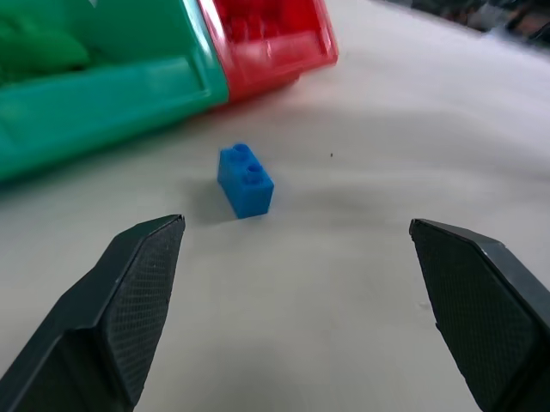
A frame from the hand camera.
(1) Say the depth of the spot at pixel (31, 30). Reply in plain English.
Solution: Estimated at 21cm.
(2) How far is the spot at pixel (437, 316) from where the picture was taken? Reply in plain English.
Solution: Maybe 9cm.
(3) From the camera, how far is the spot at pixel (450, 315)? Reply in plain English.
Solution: About 8cm from the camera.
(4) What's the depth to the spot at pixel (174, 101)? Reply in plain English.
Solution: I'd estimate 17cm.
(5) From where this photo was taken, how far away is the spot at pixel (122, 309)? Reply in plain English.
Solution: I'd say 6cm.
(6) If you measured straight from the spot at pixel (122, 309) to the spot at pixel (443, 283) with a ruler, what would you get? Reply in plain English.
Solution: About 7cm.
